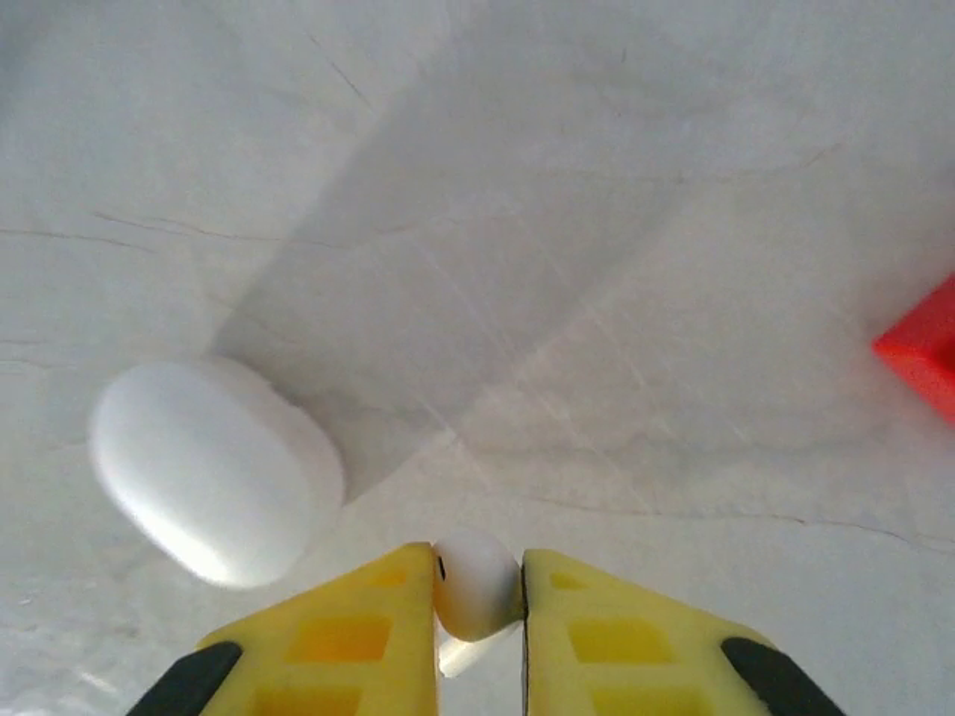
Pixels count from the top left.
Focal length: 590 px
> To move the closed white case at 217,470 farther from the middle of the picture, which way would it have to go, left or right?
left
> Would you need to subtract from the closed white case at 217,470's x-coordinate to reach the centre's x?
no
